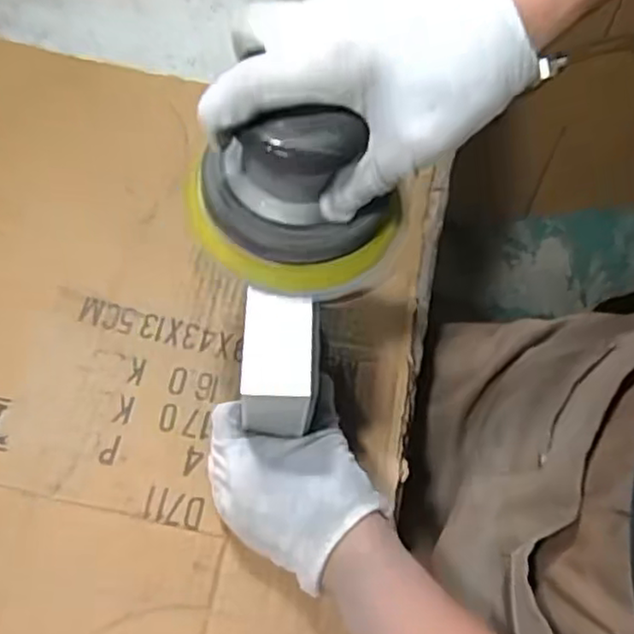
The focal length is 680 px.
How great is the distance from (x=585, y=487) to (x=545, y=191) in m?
1.203

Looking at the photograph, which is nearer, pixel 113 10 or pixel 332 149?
pixel 332 149

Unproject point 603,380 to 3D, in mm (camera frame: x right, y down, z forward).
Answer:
(159, 36, 390)

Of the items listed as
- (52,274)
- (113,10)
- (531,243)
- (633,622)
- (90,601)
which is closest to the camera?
(633,622)

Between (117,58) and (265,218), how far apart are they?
359mm

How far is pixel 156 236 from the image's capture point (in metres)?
0.505

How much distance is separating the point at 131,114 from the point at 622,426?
1.394ft

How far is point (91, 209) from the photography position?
0.509 meters

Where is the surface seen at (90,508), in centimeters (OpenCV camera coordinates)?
(-13.9, 11.7, 40.9)

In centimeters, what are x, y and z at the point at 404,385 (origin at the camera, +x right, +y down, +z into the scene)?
(5.9, 4.7, 47.1)

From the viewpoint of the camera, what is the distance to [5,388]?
43.9 centimetres

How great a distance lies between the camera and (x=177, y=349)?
1.519 ft

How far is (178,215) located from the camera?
50.9 centimetres

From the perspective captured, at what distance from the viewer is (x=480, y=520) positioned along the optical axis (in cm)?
42.2

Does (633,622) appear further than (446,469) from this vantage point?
No

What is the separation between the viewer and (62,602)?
15.20 inches

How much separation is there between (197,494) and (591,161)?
1230mm

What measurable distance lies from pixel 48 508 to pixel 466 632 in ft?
0.823

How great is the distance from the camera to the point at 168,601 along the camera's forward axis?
1.286 feet

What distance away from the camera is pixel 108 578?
39.4cm

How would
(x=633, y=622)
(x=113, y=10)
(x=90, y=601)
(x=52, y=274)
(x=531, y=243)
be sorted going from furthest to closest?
1. (x=531, y=243)
2. (x=113, y=10)
3. (x=52, y=274)
4. (x=90, y=601)
5. (x=633, y=622)

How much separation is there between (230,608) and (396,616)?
0.117 m

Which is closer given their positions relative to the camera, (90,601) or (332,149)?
(332,149)
